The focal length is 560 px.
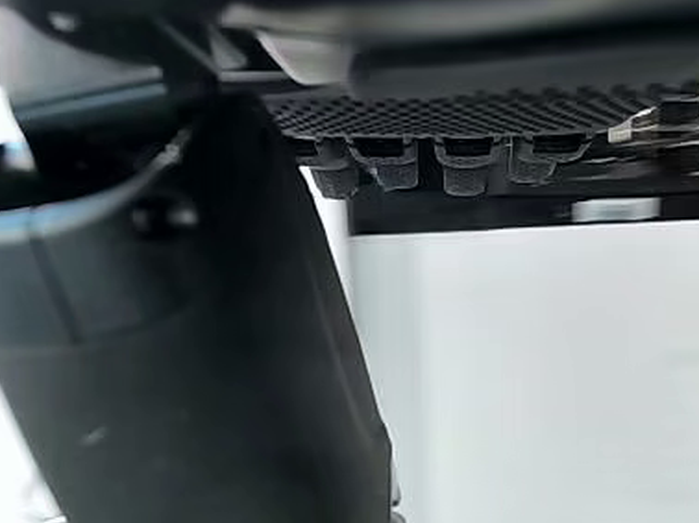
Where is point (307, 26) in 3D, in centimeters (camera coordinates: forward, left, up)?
(5.0, 0.3, 2.0)

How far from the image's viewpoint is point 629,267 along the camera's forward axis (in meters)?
0.395

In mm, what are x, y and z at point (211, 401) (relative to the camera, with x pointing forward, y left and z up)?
(57, 13, -14)

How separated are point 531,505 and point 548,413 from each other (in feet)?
0.251

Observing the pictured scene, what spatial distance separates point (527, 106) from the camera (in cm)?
7.6

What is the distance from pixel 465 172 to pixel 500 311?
253 mm

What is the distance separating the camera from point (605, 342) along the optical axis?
0.399 meters

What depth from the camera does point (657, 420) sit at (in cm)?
41.1

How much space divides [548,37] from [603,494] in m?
0.460

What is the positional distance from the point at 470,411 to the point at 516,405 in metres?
0.036

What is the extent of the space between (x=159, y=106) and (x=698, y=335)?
1.525 feet

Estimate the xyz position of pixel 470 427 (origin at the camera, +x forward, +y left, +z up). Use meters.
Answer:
(0.392, -0.087, -0.122)

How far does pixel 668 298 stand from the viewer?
401 mm

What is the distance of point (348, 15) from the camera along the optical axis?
0.048 meters

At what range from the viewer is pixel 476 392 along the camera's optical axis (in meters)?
0.390

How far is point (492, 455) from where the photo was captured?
39.7 centimetres

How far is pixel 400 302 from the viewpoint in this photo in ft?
1.227

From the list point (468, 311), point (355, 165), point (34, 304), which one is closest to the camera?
point (34, 304)

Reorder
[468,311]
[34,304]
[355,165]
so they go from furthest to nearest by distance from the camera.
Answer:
[468,311] → [355,165] → [34,304]

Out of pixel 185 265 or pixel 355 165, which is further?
pixel 355 165

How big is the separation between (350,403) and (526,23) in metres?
0.048

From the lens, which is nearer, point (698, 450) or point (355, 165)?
point (355, 165)
